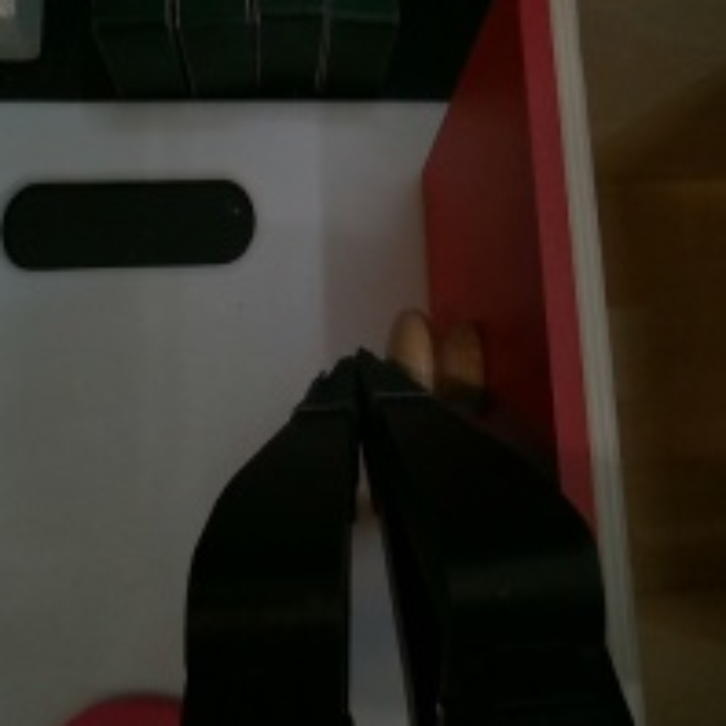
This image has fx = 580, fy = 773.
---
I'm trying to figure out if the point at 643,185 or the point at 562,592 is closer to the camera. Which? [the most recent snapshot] The point at 562,592
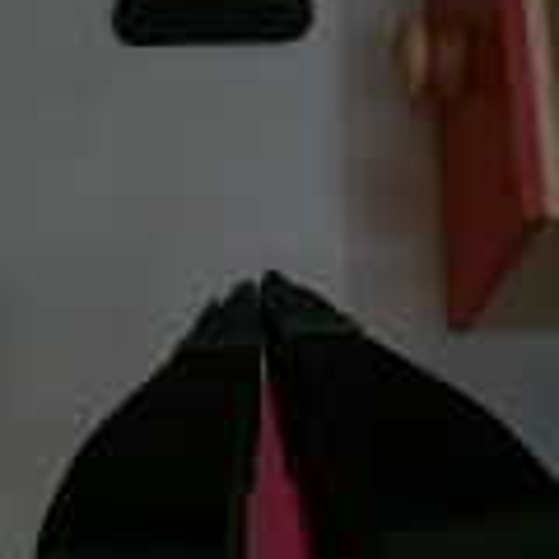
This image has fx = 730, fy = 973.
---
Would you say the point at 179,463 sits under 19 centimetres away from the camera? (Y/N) Y
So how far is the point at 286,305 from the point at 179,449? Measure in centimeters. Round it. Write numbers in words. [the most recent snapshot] Four centimetres
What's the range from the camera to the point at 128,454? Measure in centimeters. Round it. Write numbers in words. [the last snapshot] Eight centimetres
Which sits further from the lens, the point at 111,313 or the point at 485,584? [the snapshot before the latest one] The point at 111,313
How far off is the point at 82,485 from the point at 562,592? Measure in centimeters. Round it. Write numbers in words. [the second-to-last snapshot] Fifteen centimetres
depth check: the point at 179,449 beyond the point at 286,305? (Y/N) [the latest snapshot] N
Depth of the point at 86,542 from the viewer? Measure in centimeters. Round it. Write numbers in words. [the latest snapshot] Seven centimetres
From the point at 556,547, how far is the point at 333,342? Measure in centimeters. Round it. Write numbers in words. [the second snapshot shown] Four centimetres
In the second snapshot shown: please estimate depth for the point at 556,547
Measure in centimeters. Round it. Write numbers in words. Seven centimetres
